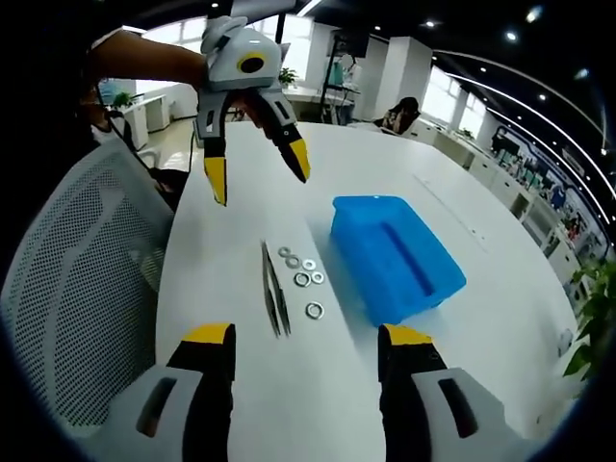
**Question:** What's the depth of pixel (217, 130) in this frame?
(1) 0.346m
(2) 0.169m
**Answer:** 2

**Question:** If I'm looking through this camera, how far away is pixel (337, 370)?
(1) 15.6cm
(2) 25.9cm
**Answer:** 1

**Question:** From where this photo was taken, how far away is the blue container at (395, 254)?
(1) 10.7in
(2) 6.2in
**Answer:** 1

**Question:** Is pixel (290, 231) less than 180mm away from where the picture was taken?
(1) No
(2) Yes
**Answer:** 1

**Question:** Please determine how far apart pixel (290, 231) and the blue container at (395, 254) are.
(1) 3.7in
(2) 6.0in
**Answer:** 2

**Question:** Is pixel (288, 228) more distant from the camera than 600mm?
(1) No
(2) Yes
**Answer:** 1

